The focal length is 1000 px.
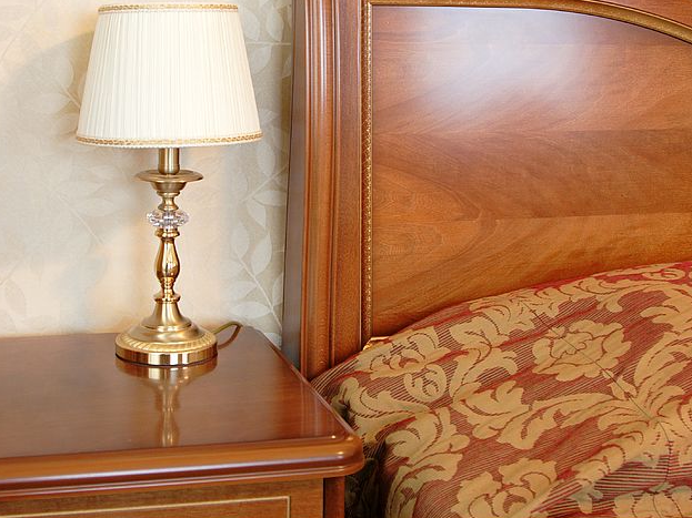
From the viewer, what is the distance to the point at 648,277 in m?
1.43

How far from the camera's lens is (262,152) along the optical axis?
155cm

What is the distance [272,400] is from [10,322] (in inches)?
19.0

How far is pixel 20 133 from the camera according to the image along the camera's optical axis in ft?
4.76

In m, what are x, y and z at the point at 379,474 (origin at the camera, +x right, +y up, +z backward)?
(0.04, -0.28, -1.29)

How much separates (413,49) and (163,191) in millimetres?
426

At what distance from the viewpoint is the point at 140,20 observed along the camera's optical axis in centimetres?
123

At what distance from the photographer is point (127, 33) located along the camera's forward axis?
1236mm

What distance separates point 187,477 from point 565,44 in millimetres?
867

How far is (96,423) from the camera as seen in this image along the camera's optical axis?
1180mm

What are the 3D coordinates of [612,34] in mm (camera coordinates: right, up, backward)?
(405, 341, -1536)

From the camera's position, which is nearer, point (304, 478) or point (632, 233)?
point (304, 478)

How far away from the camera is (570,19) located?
59.9 inches

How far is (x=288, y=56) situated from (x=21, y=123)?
0.41 m

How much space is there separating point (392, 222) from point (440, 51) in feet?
0.86

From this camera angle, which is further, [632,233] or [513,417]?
[632,233]

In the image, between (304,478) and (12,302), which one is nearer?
(304,478)

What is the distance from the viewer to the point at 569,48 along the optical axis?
1.52 meters

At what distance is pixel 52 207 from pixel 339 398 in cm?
52

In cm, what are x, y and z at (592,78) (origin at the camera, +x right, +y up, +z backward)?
(37, 28, -154)

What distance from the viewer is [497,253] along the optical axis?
61.4 inches
